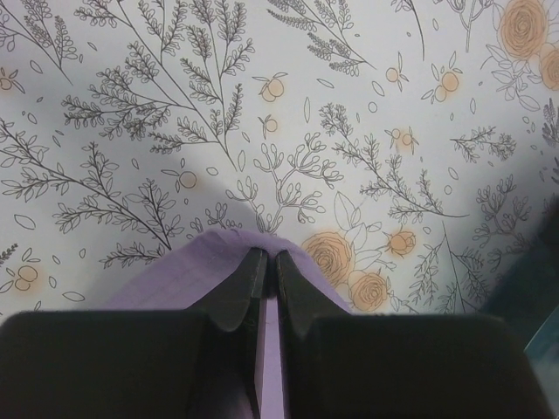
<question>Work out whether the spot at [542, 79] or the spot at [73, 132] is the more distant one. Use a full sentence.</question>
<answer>When the spot at [542, 79] and the spot at [73, 132] are compared by camera distance, the farther is the spot at [542, 79].</answer>
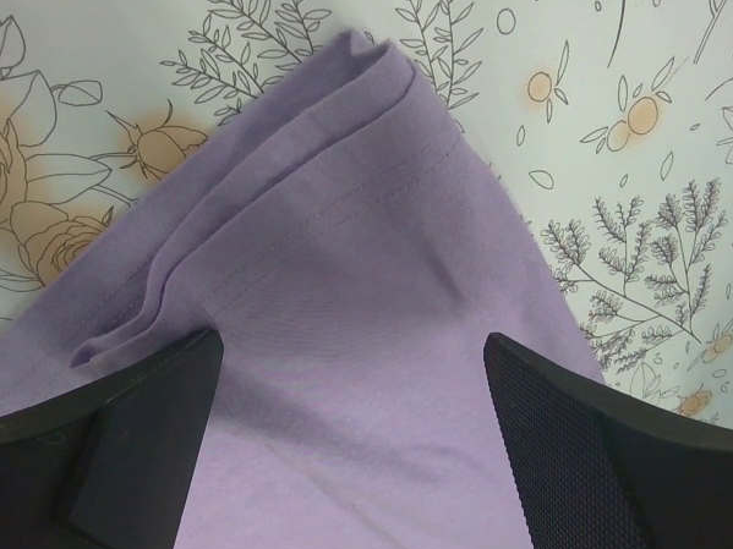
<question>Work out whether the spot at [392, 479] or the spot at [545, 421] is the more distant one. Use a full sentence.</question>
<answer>When the spot at [392, 479] and the spot at [545, 421] are compared by camera distance, the farther is the spot at [392, 479].</answer>
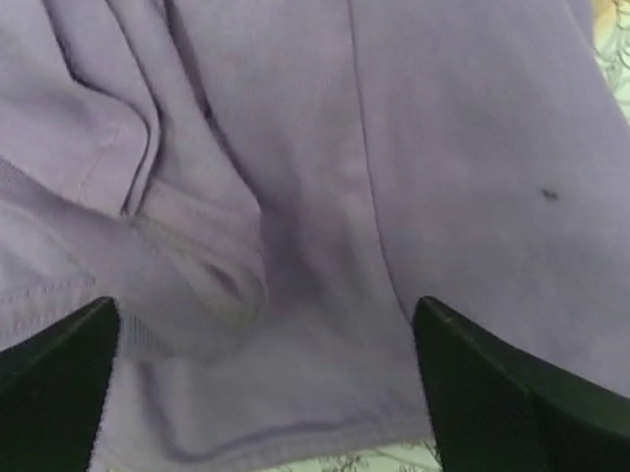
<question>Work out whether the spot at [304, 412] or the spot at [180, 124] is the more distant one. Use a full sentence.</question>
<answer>When the spot at [304, 412] and the spot at [180, 124] are compared by camera distance, the farther is the spot at [304, 412].</answer>
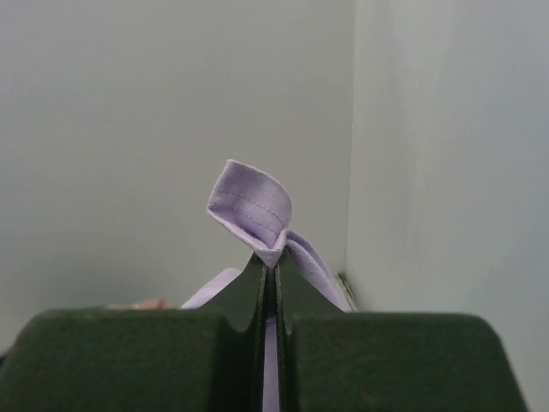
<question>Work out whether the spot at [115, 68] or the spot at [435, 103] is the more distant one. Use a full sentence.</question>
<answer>When the spot at [115, 68] and the spot at [435, 103] are compared by camera distance, the farther is the spot at [115, 68].</answer>
